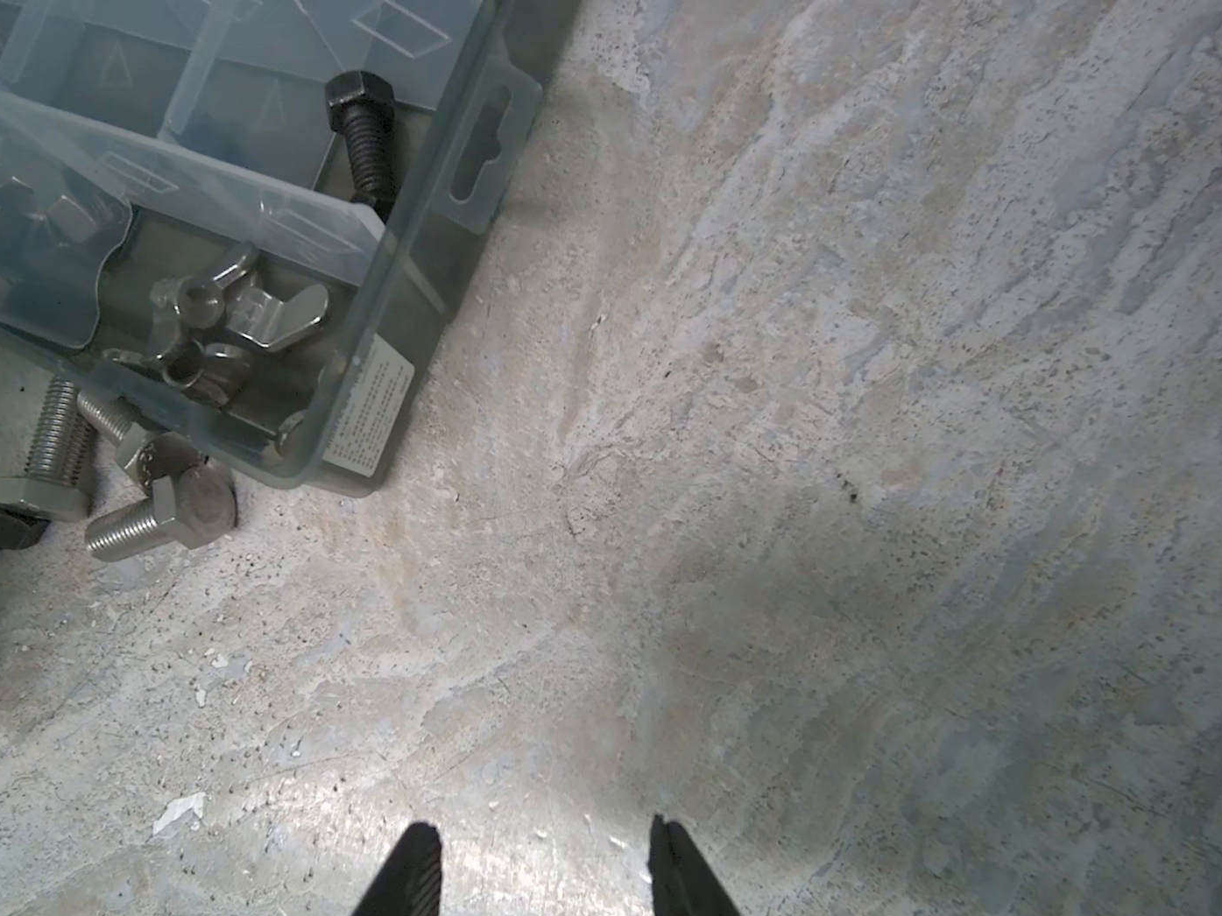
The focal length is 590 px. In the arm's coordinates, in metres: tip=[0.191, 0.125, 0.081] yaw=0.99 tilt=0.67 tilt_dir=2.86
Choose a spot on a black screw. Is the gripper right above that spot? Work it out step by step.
Black screw: at (362, 137)
Spot straight below the gripper: (591, 755)
Error right in the image ≈ -0.070 m
Error up in the image ≈ 0.185 m
Image right, in the arm's axes = (cos(yaw), sin(yaw)) = (cos(0.99), sin(0.99)) = (0.549, 0.836)
Image up, in the arm's axes = (-sin(yaw), cos(yaw)) = (-0.836, 0.549)
Move = error right · image right + error up · image up = -0.070 · (0.549, 0.836) + 0.185 · (-0.836, 0.549) = (-0.193, 0.043) m
New position = tip + move = (0.191, 0.125) + (-0.193, 0.043) = (-0.002, 0.168) m
Length of the move = √((-0.193)² + 0.043²) = 0.198 m
Lined up (within 0.02 m)? 0.198 ≥ 0.02, so no
